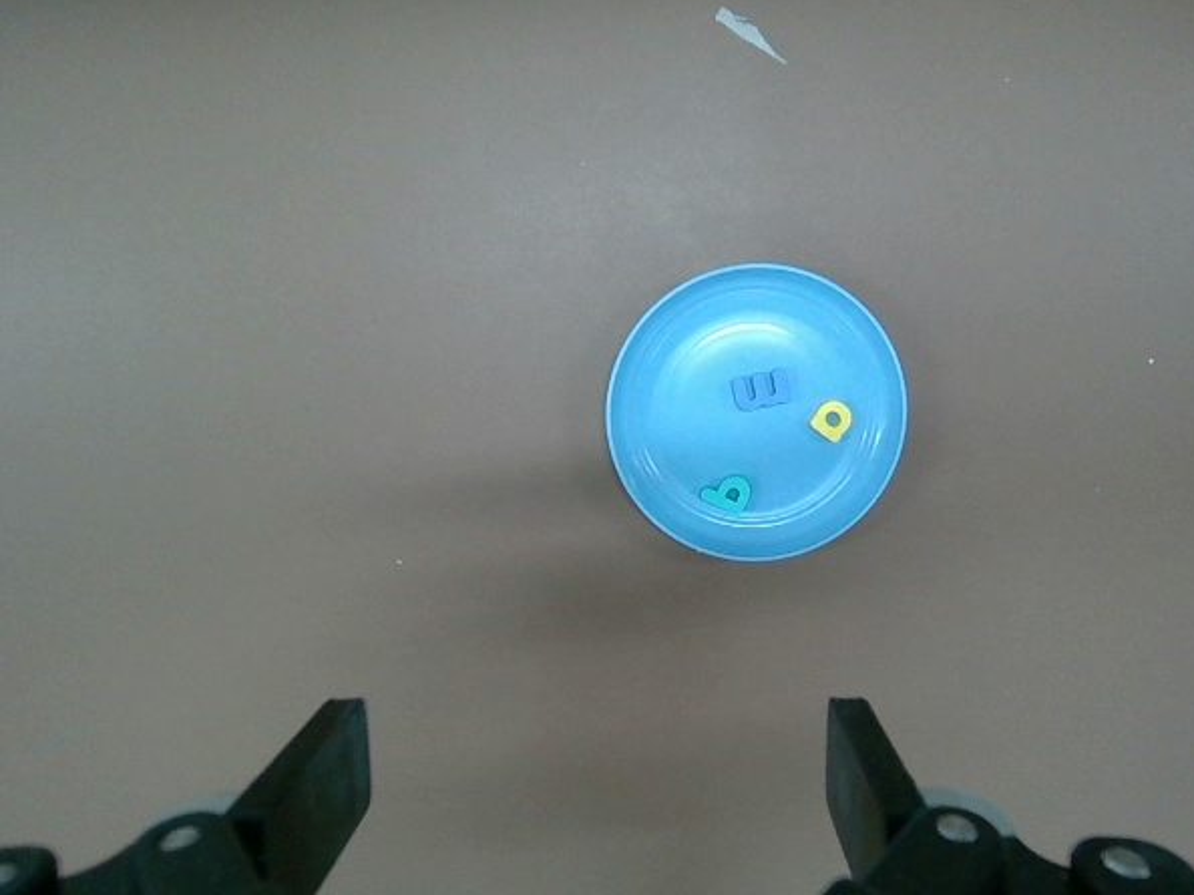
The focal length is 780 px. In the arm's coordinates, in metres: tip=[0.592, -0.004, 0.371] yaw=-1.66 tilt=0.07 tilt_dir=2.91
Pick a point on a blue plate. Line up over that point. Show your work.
Blue plate: pixel (684, 352)
Where the gripper would land: (640, 428)
Offset right in the picture ≈ 0.031 m
Offset up in the picture ≈ 0.050 m
Picture right, in the arm's axes = (cos(yaw), sin(yaw)) = (cos(-1.66), sin(-1.66)) = (-0.089, -0.996)
Picture up, in the arm's axes = (-sin(yaw), cos(yaw)) = (0.996, -0.089)
Move = offset right × picture right + offset up × picture up = 0.031 × (-0.089, -0.996) + 0.050 × (0.996, -0.089) = (0.047, -0.035) m
Target = tip + move = (0.592, -0.004) + (0.047, -0.035) = (0.639, -0.039) m
Distance to move = √(0.047² + (-0.035)²) = 0.059 m
Lined up before the move (within 0.02 m)? 0.059 ≥ 0.02, so no
